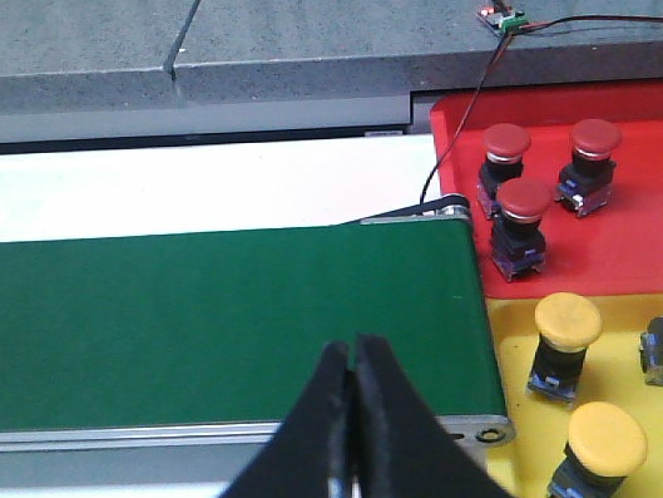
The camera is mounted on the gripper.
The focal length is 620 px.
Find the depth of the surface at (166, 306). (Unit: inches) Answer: 15.9
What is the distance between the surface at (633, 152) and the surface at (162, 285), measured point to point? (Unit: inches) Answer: 17.1
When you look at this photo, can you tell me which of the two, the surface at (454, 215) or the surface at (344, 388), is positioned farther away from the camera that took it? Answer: surface at (454, 215)
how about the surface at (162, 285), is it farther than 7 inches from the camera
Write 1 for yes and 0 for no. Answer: 1
